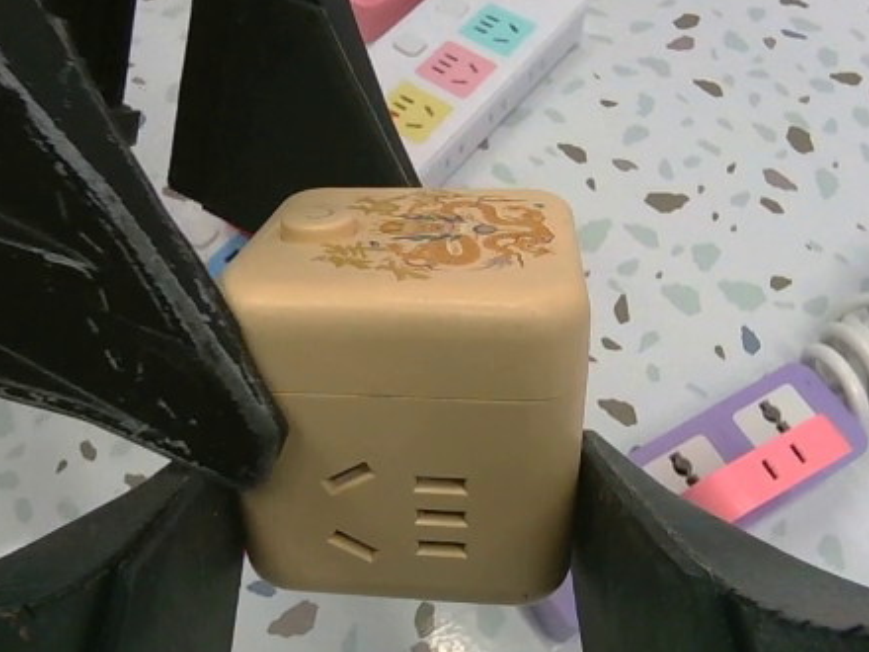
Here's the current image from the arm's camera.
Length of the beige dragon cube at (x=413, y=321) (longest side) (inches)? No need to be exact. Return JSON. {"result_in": 3}
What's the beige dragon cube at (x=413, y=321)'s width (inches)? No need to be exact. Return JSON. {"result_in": 2}
